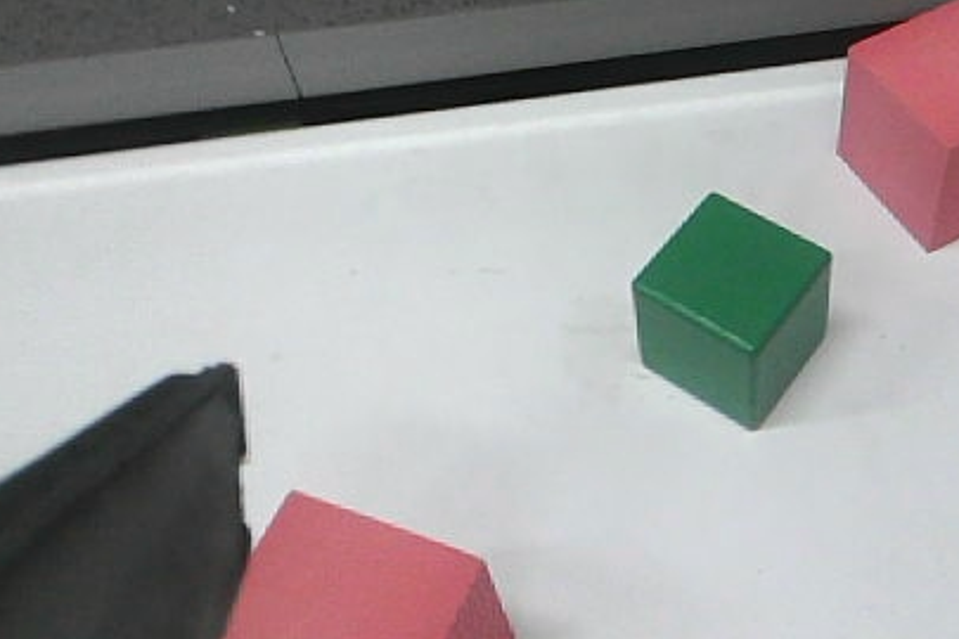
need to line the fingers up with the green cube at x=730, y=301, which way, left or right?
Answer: Right.
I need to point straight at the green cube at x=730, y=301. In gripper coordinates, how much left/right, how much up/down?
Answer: 0.031 meters to the right and 0.096 meters down.
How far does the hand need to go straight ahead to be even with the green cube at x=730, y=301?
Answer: 0.237 meters.
